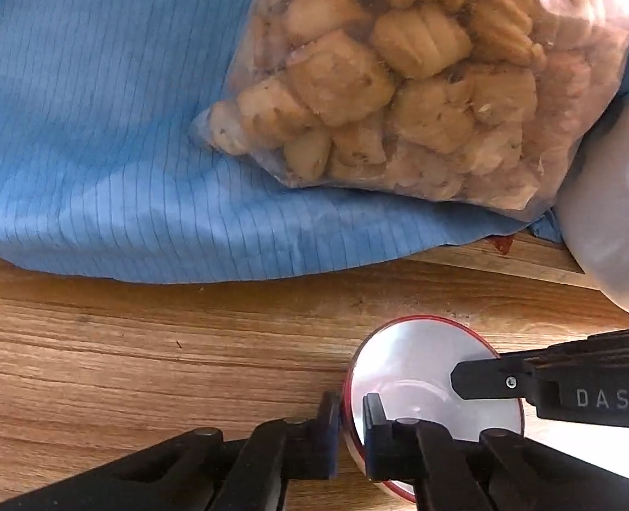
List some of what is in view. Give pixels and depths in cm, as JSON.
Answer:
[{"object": "wooden table", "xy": [100, 366], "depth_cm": 16.6}, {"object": "blue cloth", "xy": [45, 120], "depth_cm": 15.2}, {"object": "small white bowl", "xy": [423, 372], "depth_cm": 17.3}]

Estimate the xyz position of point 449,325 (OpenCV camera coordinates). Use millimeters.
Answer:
(61, 31, 176)

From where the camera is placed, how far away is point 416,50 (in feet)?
0.370

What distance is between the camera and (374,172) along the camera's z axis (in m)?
0.152

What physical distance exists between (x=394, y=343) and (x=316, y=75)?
112 millimetres

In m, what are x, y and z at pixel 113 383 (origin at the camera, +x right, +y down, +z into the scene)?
(-0.092, 0.055, 0.163)

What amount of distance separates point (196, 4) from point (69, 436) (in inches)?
7.70

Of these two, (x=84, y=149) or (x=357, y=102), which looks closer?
(x=357, y=102)

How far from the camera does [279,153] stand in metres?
0.151

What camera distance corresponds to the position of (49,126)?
0.499 feet

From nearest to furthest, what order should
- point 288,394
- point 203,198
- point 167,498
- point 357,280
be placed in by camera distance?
point 167,498
point 203,198
point 288,394
point 357,280

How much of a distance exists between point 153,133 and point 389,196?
4.03 inches

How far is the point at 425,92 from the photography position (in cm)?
12.3

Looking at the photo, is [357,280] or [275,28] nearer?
[275,28]

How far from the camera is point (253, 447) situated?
8.7cm

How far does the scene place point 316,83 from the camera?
127 millimetres

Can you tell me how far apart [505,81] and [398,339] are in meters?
0.113

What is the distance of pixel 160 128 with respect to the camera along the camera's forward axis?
0.161 metres
